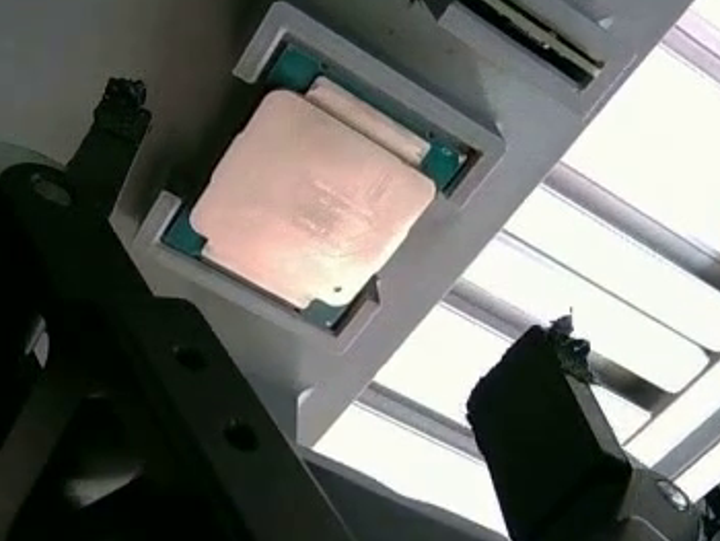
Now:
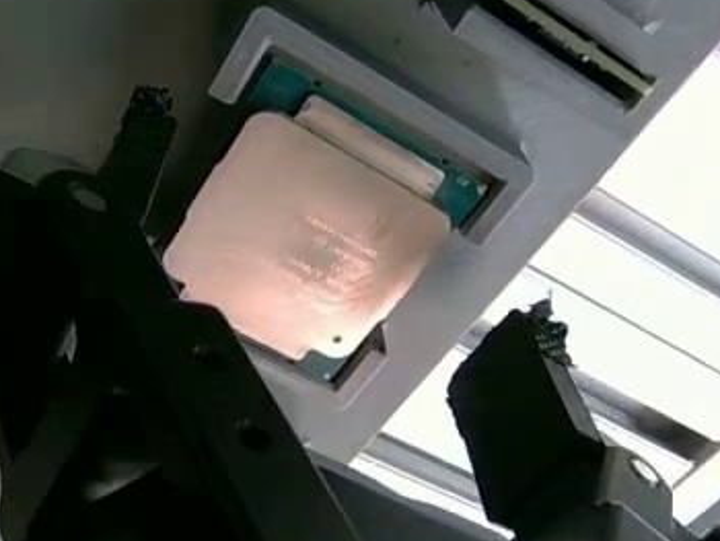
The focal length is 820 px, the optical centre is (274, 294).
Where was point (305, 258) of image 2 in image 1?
[311, 216]
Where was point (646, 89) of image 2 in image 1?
[596, 72]
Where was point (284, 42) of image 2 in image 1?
[297, 30]
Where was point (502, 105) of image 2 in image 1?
[480, 87]
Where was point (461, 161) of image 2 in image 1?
[445, 134]
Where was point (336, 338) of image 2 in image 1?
[337, 288]
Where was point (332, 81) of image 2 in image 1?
[336, 64]
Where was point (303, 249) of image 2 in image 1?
[310, 209]
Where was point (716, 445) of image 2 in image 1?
[671, 396]
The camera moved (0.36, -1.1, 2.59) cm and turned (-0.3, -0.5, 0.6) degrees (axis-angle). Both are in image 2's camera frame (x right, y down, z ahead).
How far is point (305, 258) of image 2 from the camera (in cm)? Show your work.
In image 1: (311, 216)
Lens distortion: small
Without the rotation = (311, 216) rotated by (0.3, 0.5, -0.6) degrees = (317, 211)
Parallax in y = 211 - 258 = -47 px
Pixels from centre = 211 - 294 = -83 px
Depth = (focal length * move down - pixels from centre * move ahead) / parallax = (820 * (-1.1) - (-83) * 2.59) / (-47) = (-902 - (-214.97)) / (-47) = -687.03 / (-47) = 14.6 cm
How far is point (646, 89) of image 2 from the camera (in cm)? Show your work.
In image 1: (596, 72)
Lens distortion: small
Without the rotation = (596, 72) rotated by (0.3, 0.5, -0.6) degrees = (602, 63)
Parallax in x = 602 - 646 = -44 px
Pixels from centre = 602 - 274 = 328 px
Depth = (focal length * move right - pixels from centre * move ahead) / parallax = (820 * 0.36 - 328 * 2.59) / (-44) = (295.2 - 849.52) / (-44) = -554.32 / (-44) = 12.6 cm
